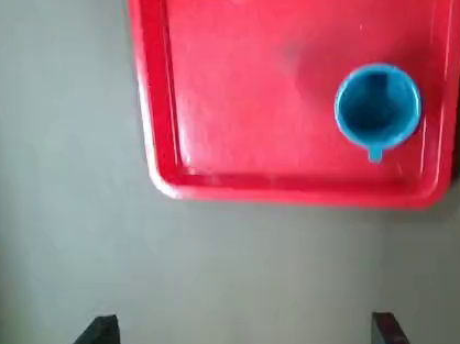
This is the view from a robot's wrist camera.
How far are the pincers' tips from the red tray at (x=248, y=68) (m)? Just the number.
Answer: 0.351
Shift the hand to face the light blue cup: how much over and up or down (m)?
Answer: right 0.117, up 0.084
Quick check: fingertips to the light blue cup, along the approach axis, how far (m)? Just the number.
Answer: 0.302
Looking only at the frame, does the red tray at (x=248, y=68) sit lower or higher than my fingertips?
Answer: higher
